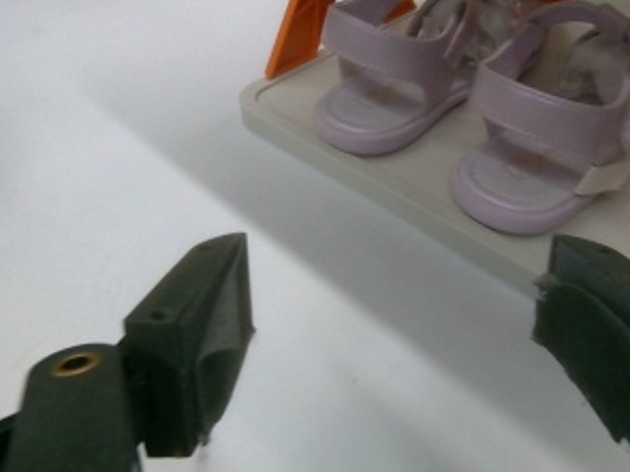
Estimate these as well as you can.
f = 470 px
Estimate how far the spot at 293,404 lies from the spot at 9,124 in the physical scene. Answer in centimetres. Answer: 25.3 cm
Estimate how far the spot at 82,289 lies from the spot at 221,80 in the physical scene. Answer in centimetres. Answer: 17.2 cm
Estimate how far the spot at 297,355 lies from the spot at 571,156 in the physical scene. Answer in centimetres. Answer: 14.5 cm
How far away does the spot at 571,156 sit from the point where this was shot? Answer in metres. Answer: 0.196 m
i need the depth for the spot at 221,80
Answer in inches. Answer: 12.4 in
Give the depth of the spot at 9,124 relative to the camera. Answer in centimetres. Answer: 29.2 cm
